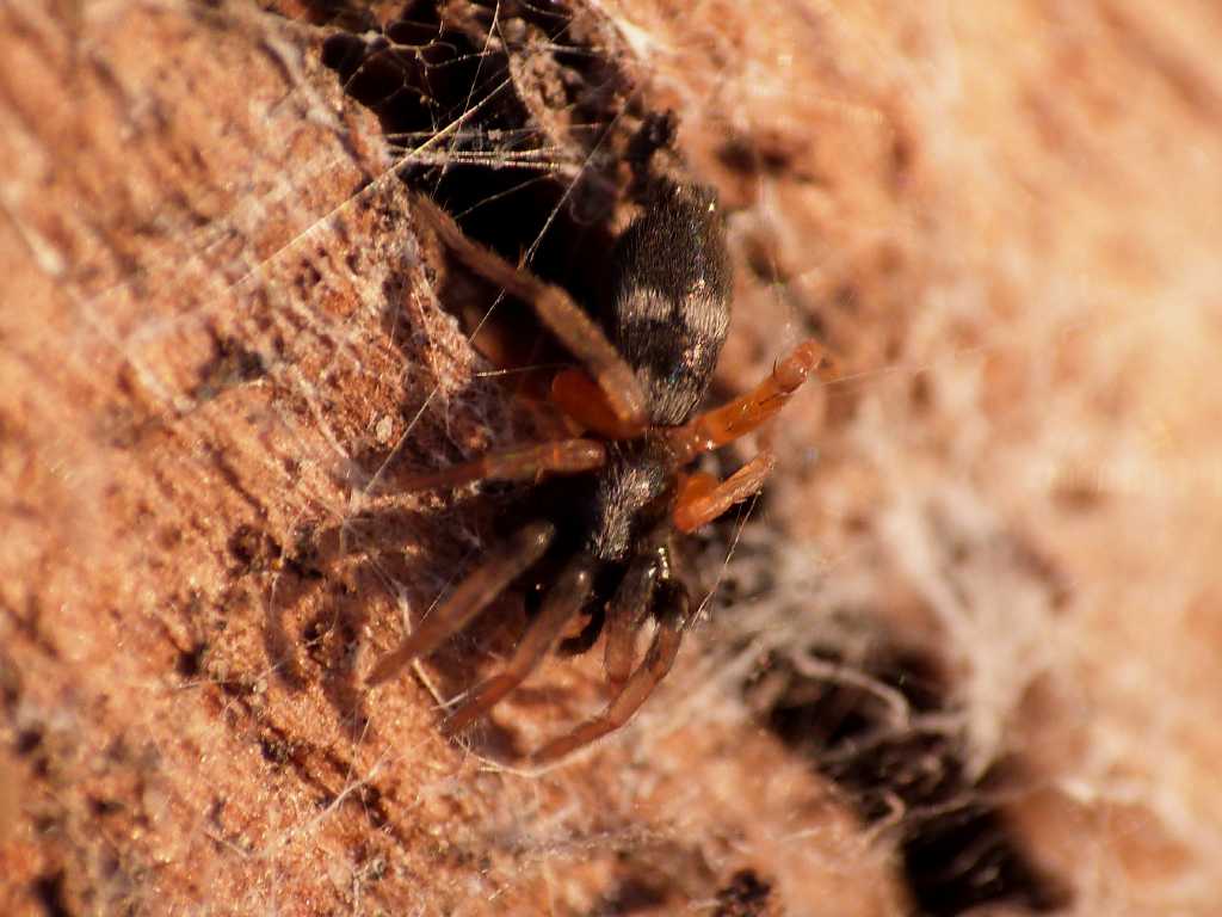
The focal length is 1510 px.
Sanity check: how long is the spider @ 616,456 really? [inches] 0.4 inches
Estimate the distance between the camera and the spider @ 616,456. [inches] 1.1 inches
